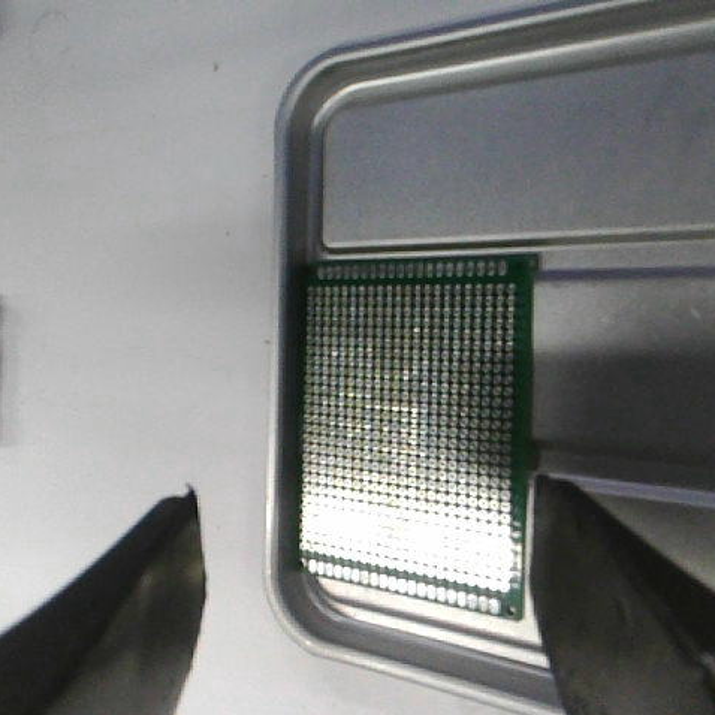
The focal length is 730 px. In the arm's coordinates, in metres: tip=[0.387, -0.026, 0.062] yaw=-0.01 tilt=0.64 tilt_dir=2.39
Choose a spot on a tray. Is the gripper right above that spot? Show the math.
Tray: pixel (298, 180)
Spot straight below the gripper: (487, 494)
Gap right in the image ~ -0.045 m
Gap up in the image ~ 0.077 m
Image right, in the arm's axes = (cos(yaw), sin(yaw)) = (cos(-0.01), sin(-0.01)) = (1.000, -0.010)
Image up, in the arm's axes = (-sin(yaw), cos(yaw)) = (0.010, 1.000)
Move = gap right * image right + gap up * image up = -0.045 * (1.000, -0.010) + 0.077 * (0.010, 1.000) = (-0.044, 0.077) m
Target = tip + move = (0.387, -0.026) + (-0.044, 0.077) = (0.343, 0.051) m
Distance to move = sqrt((-0.044)**2 + 0.077**2) = 0.089 m
Lined up (within 0.02 m)? 0.089 >= 0.02, so no
